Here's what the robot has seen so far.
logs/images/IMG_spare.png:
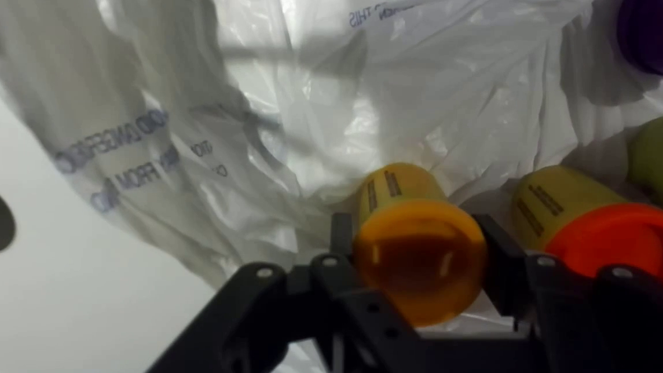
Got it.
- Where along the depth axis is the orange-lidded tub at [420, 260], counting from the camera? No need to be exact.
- Its depth is about 6 in.
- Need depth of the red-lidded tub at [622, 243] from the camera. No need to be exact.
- 6 in from the camera.
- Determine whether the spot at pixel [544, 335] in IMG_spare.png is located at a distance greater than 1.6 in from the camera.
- Yes.
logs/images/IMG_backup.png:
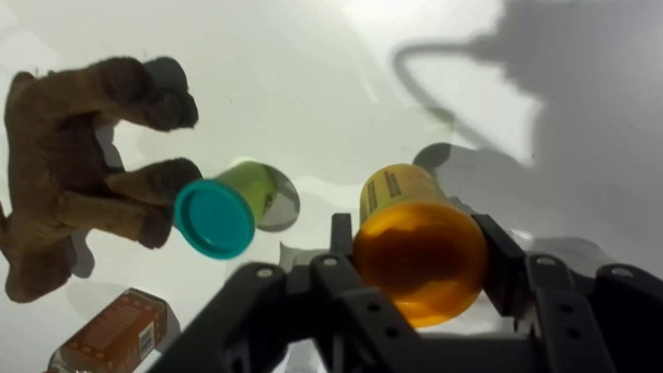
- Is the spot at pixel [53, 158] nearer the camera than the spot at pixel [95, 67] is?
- No.
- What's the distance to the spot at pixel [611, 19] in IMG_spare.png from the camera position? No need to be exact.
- It's roughly 6 in from the lens.
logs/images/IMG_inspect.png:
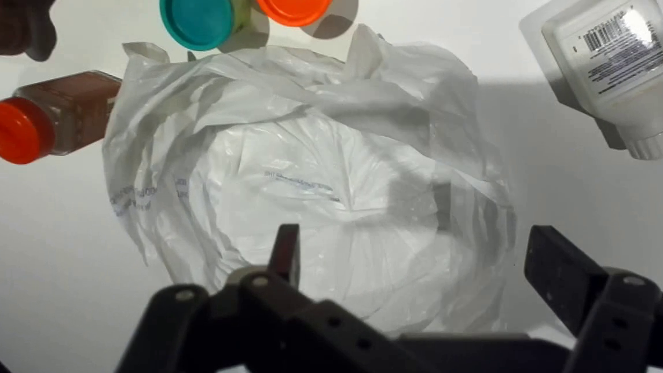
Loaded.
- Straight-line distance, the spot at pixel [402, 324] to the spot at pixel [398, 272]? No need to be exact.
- Just about 2 in.
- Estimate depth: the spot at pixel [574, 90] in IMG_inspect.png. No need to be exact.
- About 12 in.
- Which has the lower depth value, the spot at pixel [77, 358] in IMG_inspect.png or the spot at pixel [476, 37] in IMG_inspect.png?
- The spot at pixel [476, 37] in IMG_inspect.png is in front.
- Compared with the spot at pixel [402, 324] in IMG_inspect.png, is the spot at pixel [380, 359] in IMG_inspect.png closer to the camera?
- Yes.
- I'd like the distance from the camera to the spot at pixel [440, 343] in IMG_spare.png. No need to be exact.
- About 4 in.
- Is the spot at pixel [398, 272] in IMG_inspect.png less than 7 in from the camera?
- No.
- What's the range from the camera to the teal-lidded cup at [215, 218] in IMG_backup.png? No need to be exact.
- The depth is 10 in.
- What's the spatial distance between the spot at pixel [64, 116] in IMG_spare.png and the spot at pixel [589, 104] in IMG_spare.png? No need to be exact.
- Roughly 9 in in a straight line.
